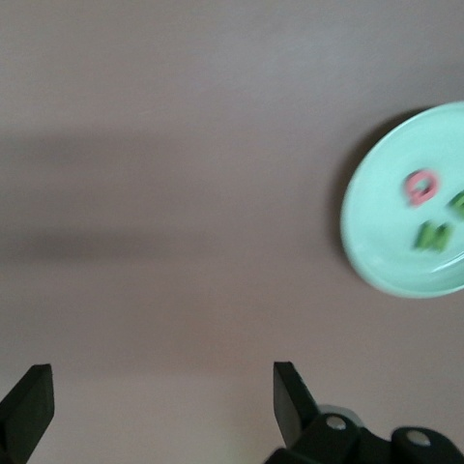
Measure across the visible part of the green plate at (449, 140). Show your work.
Physical size ≈ 19.0 cm
Opposite edges: (418, 115), (418, 297)
Size in the image = 297 - 115 = 182 px
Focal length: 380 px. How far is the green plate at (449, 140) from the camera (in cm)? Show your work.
Distance = focal length * physical size / size in the image = 380 * 19.0 / 182 = 39.7 cm
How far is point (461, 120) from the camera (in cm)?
35.7
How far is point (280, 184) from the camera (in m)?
0.382
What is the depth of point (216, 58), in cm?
34.1
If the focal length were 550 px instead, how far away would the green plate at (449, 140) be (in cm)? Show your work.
Distance = focal length * physical size / size in the image = 550 * 19.0 / 182 = 57.4 cm
